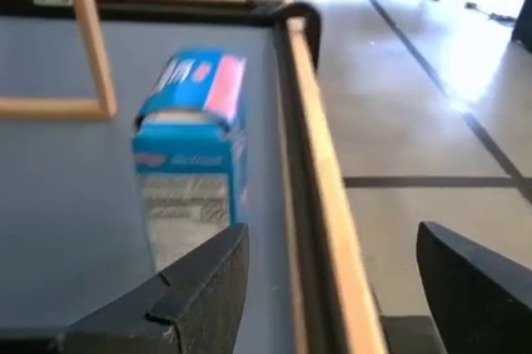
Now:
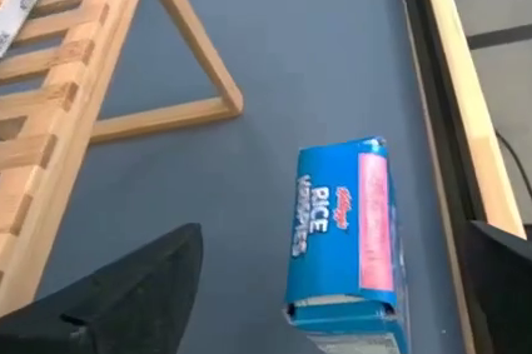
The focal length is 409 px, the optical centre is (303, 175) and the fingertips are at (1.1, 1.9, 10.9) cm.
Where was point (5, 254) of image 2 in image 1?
out of view
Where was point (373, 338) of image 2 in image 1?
[207, 182]
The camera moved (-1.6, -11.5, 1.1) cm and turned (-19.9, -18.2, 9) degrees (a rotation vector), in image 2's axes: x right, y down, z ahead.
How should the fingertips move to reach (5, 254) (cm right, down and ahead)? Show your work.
Match in image 1: out of view, so can't triangulate
Depth by eye ≈ 13.4 cm
Right of the camera = (x - centre x) × depth / focal length = (5 - 303) × 13.4 / 409 = -9.8 cm
Down from the camera = (y - centre y) × depth / focal length = (254 - 175) × 13.4 / 409 = 2.6 cm
From the fingertips = (right, down, depth) - fingertips = (-9.8, 2.6, 13.4) - (1.1, 1.9, 10.9) = (-10.9, 0.7, 2.5) cm
Between the fingers? no
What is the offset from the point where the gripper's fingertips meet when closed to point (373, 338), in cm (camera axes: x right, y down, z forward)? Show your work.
Match in image 1: (207, 182)
Lens distortion: small
With the camera's turn undone = (207, 182) rotated by (19.9, 18.2, -9) degrees = (329, 41)
Parallax in y = 41 - 338 = -297 px
Pixels from centre = 41 - 175 = -134 px
Depth = (focal length × move down - pixels from centre × move ahead) / parallax = (409 × (-11.5) - (-134) × 1.1) / (-297) = (-4703.5 - (-147.4)) / (-297) = -4556.1 / (-297) = 15.3 cm
Right of the camera = (x - centre x) × depth / focal length = (373 - 303) × 15.3 / 409 = 2.6 cm
Down from the camera = (y - centre y) × depth / focal length = (338 - 175) × 15.3 / 409 = 6.1 cm
From the fingertips = (right, down, depth) - fingertips = (2.6, 6.1, 15.3) - (1.1, 1.9, 10.9) = (1.5, 4.2, 4.4) cm
Between the fingers? no
